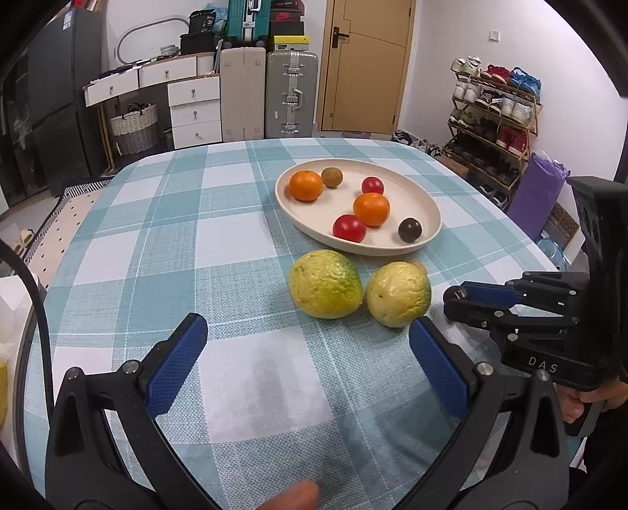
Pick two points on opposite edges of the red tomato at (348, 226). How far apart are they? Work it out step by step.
True size ~ 3.5 cm
Edge pixels: (334, 223), (365, 231)
Size in the image = sqrt((365 - 334)**2 + (231 - 223)**2) = 32 px
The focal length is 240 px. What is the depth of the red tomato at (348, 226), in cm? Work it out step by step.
Depth = focal length * true size / size in the image = 240 * 3.5 / 32 = 26.2 cm
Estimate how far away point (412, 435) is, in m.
0.12
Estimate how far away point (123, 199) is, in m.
0.33
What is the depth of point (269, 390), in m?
0.15
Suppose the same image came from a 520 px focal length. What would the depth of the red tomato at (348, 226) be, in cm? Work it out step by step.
Depth = focal length * true size / size in the image = 520 * 3.5 / 32 = 56.9 cm
